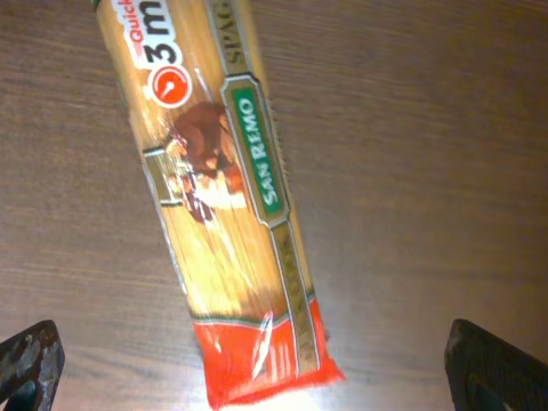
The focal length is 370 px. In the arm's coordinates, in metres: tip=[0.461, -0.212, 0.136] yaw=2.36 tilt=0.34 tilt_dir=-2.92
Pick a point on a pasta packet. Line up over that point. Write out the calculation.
Pasta packet: at (180, 41)
Where the gripper would land: (220, 242)
Error right in the image ≈ -0.019 m
Error up in the image ≈ 0.099 m
Image right, in the arm's axes = (cos(yaw), sin(yaw)) = (cos(2.36), sin(2.36)) = (-0.710, 0.704)
Image up, in the arm's axes = (-sin(yaw), cos(yaw)) = (-0.704, -0.710)
Move = error right × image right + error up × image up = -0.019 × (-0.710, 0.704) + 0.099 × (-0.704, -0.710) = (-0.056, -0.084) m
Target = tip + move = (0.461, -0.212) + (-0.056, -0.084) = (0.405, -0.296) m
Length of the move = √((-0.056)² + (-0.084)²) = 0.101 m
Lined up before moving (within 0.02 m)? 0.101 ≥ 0.02, so no
